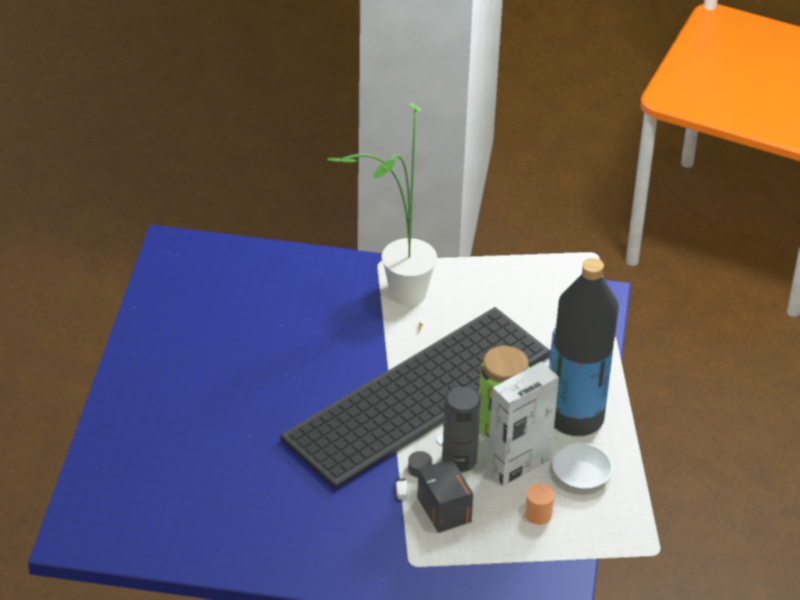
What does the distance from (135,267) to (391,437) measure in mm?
559

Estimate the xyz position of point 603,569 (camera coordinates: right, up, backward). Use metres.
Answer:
(0.401, -0.531, -4.328)

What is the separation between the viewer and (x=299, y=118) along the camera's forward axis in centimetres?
532.0

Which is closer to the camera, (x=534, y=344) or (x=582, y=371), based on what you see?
(x=582, y=371)

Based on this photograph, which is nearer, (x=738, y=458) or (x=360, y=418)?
(x=360, y=418)

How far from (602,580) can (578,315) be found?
4.256ft

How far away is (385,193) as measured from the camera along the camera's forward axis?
454.9 cm

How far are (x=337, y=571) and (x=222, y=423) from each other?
0.33 m

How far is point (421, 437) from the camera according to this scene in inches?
129.32

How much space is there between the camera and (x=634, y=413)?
4.63 m

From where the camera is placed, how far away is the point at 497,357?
3215mm

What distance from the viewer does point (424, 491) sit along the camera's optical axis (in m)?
3.15

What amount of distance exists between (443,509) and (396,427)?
0.20 meters

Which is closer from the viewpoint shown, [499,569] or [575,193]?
[499,569]

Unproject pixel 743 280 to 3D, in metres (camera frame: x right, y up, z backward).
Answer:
(0.772, 0.044, -4.939)

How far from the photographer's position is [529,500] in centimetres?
314.3

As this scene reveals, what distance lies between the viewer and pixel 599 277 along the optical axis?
3111 mm
